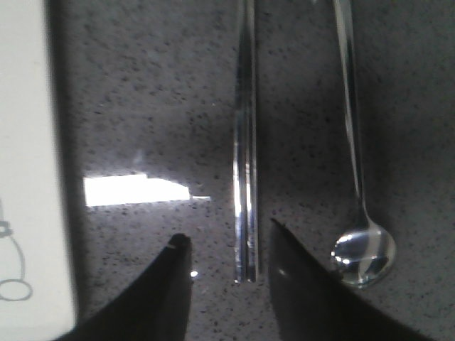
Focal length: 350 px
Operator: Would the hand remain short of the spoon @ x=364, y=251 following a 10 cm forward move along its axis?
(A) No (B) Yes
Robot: (A)
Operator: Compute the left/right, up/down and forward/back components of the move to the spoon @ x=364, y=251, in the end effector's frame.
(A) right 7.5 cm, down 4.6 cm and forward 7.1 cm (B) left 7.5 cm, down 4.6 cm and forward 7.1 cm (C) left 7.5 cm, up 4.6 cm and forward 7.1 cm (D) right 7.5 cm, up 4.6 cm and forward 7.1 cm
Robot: (A)
